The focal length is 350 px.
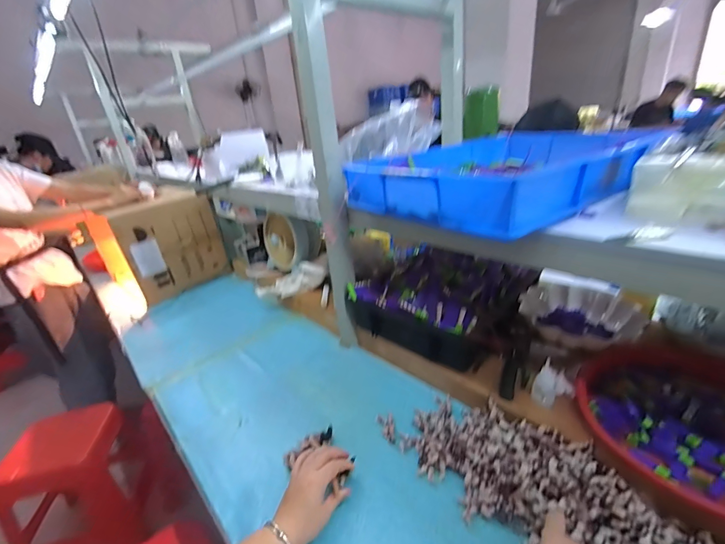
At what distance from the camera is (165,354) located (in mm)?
927

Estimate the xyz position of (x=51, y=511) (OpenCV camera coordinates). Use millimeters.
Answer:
(-1077, 827, 1204)

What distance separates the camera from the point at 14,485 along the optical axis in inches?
38.47

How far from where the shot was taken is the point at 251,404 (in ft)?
2.386

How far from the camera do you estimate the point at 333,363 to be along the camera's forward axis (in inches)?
32.12

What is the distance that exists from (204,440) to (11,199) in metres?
1.228

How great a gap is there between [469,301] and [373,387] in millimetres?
265

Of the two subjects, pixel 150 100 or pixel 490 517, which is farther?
pixel 150 100

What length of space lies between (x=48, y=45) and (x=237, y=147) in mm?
1102

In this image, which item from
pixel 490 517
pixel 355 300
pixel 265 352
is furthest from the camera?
pixel 265 352

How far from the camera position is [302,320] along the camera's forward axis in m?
0.989

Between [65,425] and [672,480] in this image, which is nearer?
[672,480]

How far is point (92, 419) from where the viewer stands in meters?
1.135

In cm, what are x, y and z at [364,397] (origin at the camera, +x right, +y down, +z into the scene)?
(0.3, 25.4, 70.4)

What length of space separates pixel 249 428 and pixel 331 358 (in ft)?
0.778

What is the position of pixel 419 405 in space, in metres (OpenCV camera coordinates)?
(0.109, 0.254, 0.660)

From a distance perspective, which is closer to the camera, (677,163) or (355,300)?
(677,163)

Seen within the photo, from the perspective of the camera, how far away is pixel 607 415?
0.528m

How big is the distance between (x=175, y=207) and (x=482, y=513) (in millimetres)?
1174

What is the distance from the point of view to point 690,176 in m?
0.425

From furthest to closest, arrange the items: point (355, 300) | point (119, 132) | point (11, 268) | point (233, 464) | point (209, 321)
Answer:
point (119, 132) > point (11, 268) > point (209, 321) > point (355, 300) > point (233, 464)

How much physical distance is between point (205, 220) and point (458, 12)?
98.1 centimetres

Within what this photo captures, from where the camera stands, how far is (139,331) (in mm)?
1055
